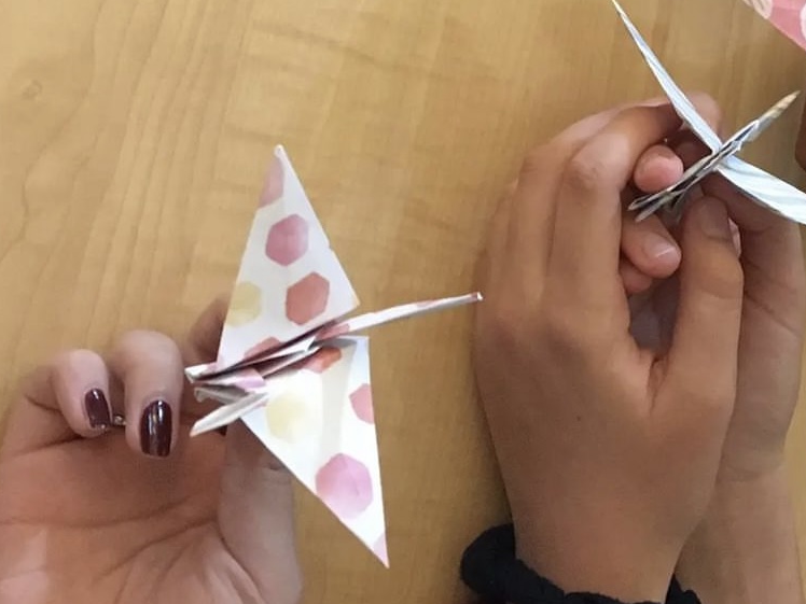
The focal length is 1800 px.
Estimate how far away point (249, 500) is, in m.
0.540
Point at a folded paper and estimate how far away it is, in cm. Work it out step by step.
Location: (302, 360)
Edges: (276, 150), (385, 562)
Apparent size = √((385 - 276)² + (562 - 150)²) = 426 px
True size ≈ 12.2 cm
Distance from the camera = focal length × true size / apparent size = 1800 × 12.2 / 426 = 51.5 cm
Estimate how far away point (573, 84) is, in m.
0.631
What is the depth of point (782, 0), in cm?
60.2
